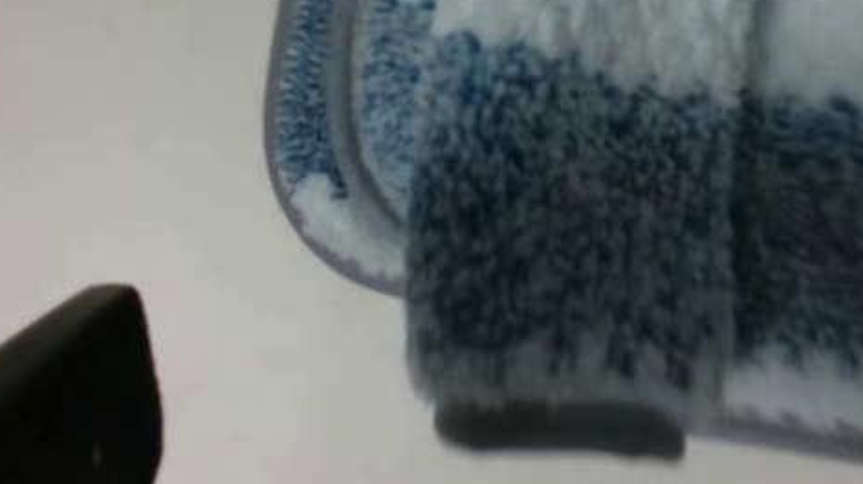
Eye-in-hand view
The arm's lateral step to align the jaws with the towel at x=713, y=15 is 0.020 m right.
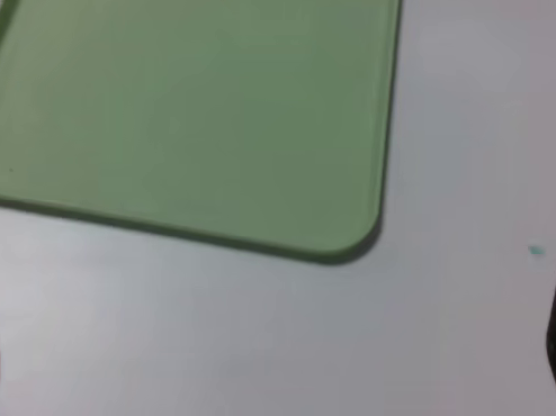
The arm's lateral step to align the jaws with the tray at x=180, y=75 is 0.044 m left.
